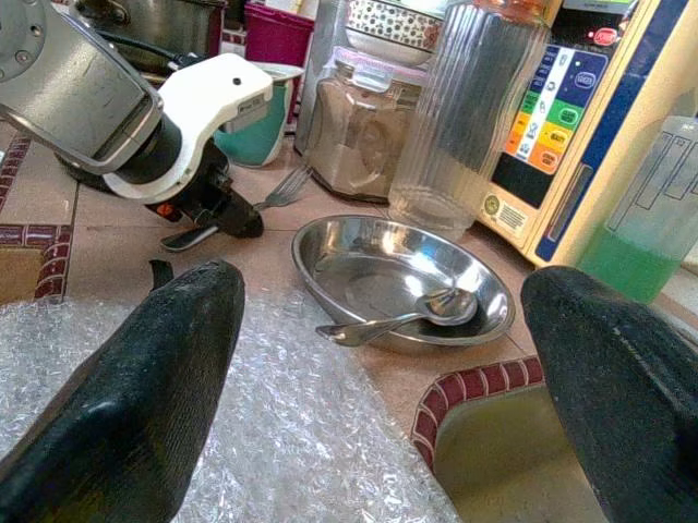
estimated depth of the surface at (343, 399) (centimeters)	20.4
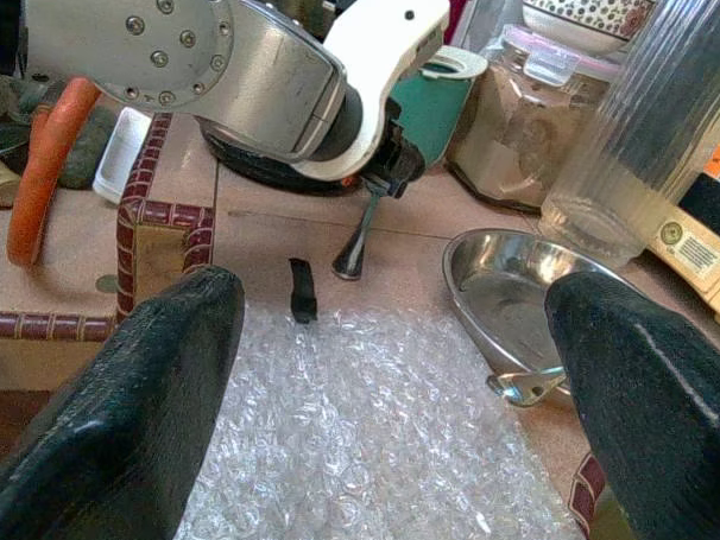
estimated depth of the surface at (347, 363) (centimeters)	22.1
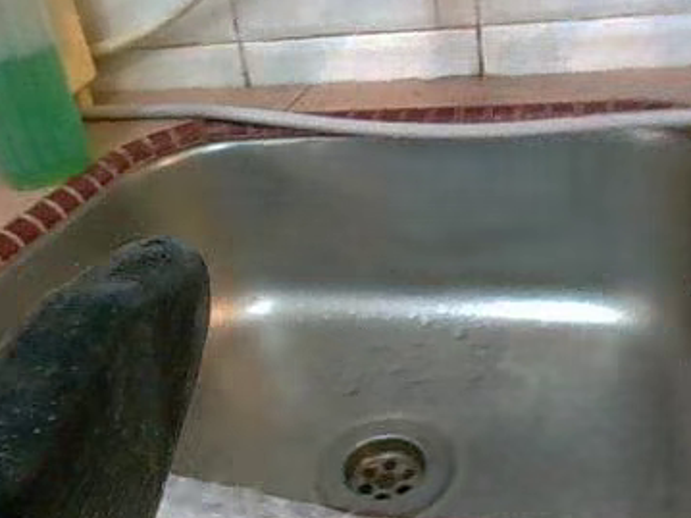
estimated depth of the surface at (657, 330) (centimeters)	47.5
